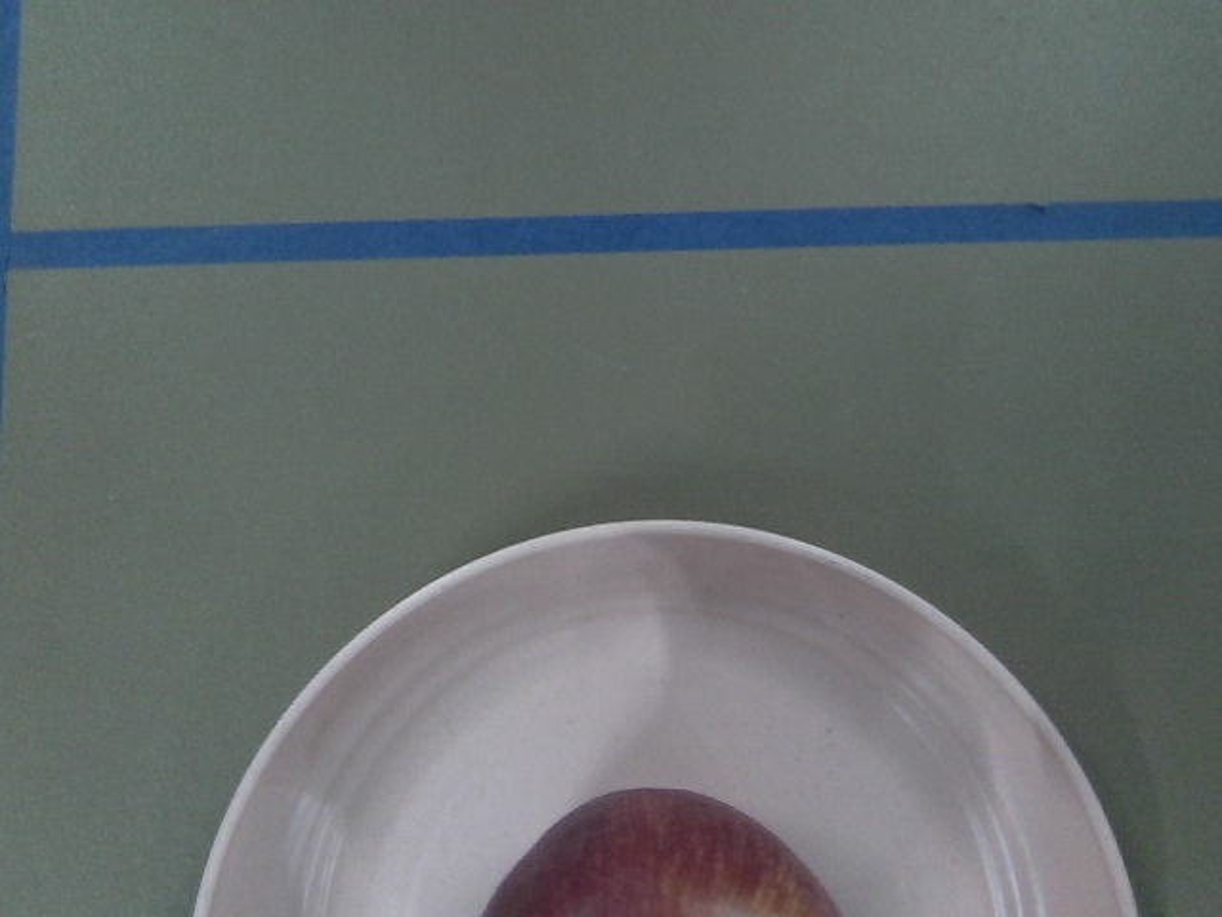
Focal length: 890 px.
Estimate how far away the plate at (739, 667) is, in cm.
18.9
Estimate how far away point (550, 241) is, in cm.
22.7
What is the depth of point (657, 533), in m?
0.194
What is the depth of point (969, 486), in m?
0.220
